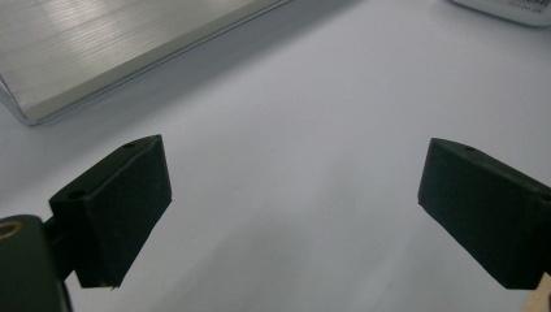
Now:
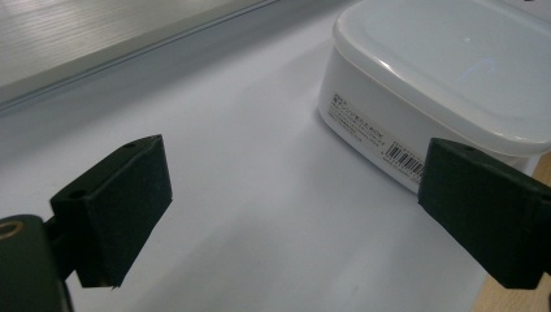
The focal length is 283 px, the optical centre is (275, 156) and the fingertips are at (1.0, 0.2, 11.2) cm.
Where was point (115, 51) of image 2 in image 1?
[148, 57]
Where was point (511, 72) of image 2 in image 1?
out of view
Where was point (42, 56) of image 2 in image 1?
[84, 67]
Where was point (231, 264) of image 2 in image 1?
[257, 261]
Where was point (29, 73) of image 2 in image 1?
[74, 83]
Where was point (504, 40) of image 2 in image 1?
out of view
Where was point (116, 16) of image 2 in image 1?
[148, 24]
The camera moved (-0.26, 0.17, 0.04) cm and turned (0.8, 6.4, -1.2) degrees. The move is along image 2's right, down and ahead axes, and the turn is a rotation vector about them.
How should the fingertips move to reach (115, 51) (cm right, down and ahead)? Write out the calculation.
Same point in image 1: (148, 57)
Lens distortion: small
With the camera's turn undone = (148, 57) rotated by (-0.8, -6.4, 1.2) degrees = (111, 53)
Disparity in x = 111 − 115 = -4 px, too small to triangulate
Depth by eye ≈ 19.0 cm
Right of the camera ≈ -10.9 cm
Down from the camera ≈ -7.1 cm
Offset = (right, down, depth) − fingertips = (-10.9, -7.1, 19.0) − (1.0, 0.2, 11.2) = (-11.9, -7.3, 7.8) cm
Between the fingers? no
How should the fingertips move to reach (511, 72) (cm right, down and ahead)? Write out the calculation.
Same point in image 1: out of view, so can't triangulate
Depth by eye ≈ 13.8 cm
Right of the camera = (x − centre x) × depth / focal length = (511 − 275) × 13.8 / 283 = 11.5 cm
Down from the camera = (y − centre y) × depth / focal length = (72 − 156) × 13.8 / 283 = -4.1 cm
Offset = (right, down, depth) − fingertips = (11.5, -4.1, 13.8) − (1.0, 0.2, 11.2) = (10.5, -4.3, 2.6) cm
Between the fingers? no
